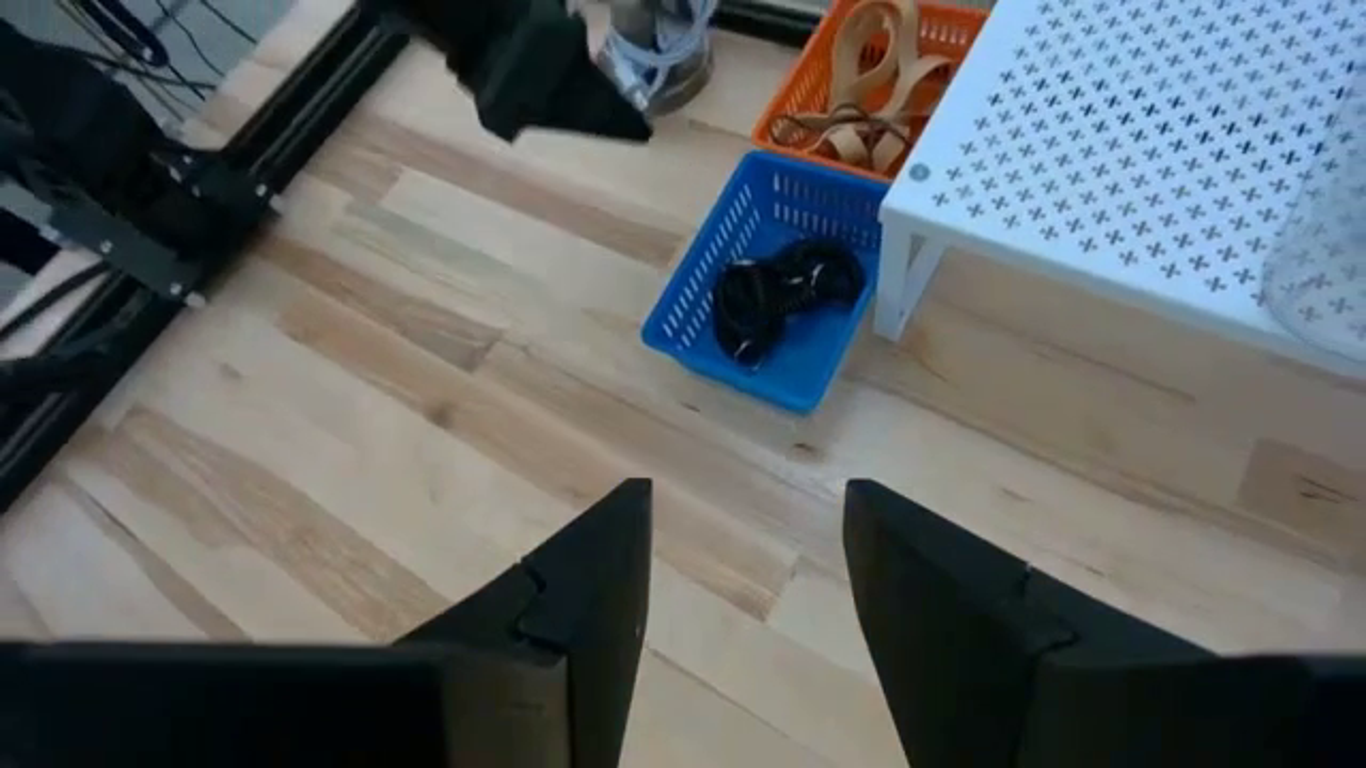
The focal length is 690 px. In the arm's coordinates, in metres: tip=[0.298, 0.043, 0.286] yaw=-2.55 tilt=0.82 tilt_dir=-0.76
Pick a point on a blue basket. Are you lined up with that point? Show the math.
Blue basket: at (790, 199)
Where the gripper would land if lowered straight down: (834, 651)
Offset right in the image: about -0.001 m
Offset up in the image: about 0.283 m
Image right, in the arm's axes = (cos(yaw), sin(yaw)) = (cos(-2.55), sin(-2.55)) = (-0.830, -0.558)
Image up, in the arm's axes = (-sin(yaw), cos(yaw)) = (0.558, -0.830)
Move = offset right * image right + offset up * image up = -0.001 * (-0.830, -0.558) + 0.283 * (0.558, -0.830) = (0.159, -0.234) m
Goal = tip + move = (0.298, 0.043) + (0.159, -0.234) = (0.457, -0.191) m
Length of the move = sqrt(0.159^2 + (-0.234)^2) = 0.283 m
Lined up (within 0.02 m)? 0.283 >= 0.02, so no
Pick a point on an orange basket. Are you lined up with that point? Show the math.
Orange basket: at (803, 82)
Where the gripper would land if lowered straight down: (834, 651)
Offset right in the image: about 0.015 m, ignoring height (the point only appears left of the landing spot because of the viewpoint)
Offset up in the image: about 0.367 m
Image right, in the arm's axes = (cos(yaw), sin(yaw)) = (cos(-2.55), sin(-2.55)) = (-0.830, -0.558)
Image up, in the arm's axes = (-sin(yaw), cos(yaw)) = (0.558, -0.830)
Move = offset right * image right + offset up * image up = 0.015 * (-0.830, -0.558) + 0.367 * (0.558, -0.830) = (0.192, -0.313) m
Goal = tip + move = (0.298, 0.043) + (0.192, -0.313) = (0.490, -0.270) m
Length of the move = sqrt(0.192^2 + (-0.313)^2) = 0.367 m
Lined up (within 0.02 m)? 0.367 >= 0.02, so no
